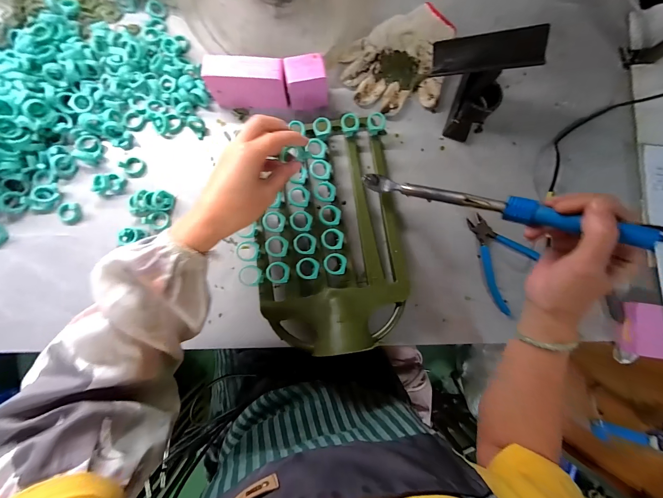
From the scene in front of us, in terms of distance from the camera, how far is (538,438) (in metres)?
0.324

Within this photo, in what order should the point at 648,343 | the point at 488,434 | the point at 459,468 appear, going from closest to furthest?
1. the point at 459,468
2. the point at 488,434
3. the point at 648,343

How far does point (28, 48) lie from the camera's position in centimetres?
40.9

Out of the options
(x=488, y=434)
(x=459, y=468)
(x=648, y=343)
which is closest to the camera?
(x=459, y=468)

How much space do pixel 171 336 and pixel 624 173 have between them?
0.700 meters

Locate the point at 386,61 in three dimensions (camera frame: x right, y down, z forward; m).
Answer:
(0.088, -0.299, 0.456)

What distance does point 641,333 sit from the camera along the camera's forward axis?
40.5 cm

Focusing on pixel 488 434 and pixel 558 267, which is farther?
pixel 488 434

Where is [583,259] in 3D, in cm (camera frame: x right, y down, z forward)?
(21.8, 0.9, 24.7)

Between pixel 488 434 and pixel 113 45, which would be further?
pixel 113 45

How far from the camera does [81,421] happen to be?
0.223 meters

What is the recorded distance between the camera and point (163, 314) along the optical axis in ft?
0.887

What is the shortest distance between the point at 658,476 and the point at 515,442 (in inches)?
18.55

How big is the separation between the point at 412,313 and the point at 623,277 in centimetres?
31.6

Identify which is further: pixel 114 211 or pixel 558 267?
pixel 114 211

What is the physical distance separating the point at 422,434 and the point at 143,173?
1.679ft

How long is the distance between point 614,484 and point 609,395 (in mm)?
184

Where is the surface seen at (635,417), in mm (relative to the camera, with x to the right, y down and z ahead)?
(621, 343, 583)

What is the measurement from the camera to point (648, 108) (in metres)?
0.476

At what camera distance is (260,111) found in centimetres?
45.8

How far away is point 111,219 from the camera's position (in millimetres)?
428

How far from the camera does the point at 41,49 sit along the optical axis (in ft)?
1.360

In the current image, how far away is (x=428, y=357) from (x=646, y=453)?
66.3 cm
